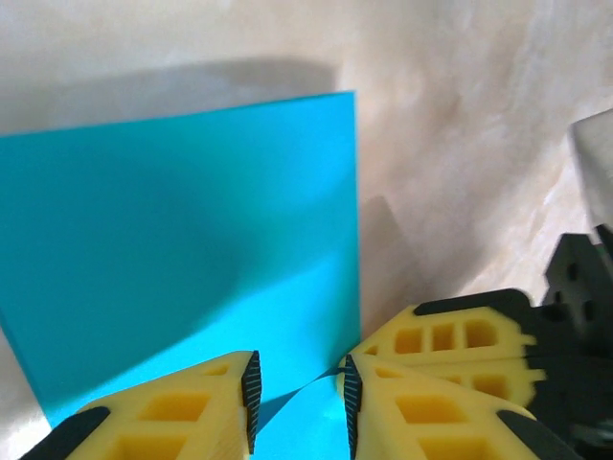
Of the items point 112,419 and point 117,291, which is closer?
point 112,419

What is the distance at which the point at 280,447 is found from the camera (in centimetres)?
13.1

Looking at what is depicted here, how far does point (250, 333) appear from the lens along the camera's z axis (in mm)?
114

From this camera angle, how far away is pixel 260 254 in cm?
10.8

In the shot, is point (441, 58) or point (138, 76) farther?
point (441, 58)

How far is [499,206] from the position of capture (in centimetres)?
19.1

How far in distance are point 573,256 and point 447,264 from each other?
54 mm

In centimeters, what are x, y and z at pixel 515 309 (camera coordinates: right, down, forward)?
(7.1, 2.5, 12.3)

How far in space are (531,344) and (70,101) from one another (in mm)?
137

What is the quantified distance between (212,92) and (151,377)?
0.074 meters

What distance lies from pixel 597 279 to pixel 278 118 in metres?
0.111

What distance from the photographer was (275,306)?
117mm

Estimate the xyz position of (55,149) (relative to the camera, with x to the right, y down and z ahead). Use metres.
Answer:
(-0.046, -0.016, 0.069)

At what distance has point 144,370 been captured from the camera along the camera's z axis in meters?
0.096

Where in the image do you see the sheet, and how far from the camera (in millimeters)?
[192, 241], 94 millimeters

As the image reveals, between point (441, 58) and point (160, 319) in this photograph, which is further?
point (441, 58)

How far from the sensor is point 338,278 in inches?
5.13

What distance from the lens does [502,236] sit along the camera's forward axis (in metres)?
0.200
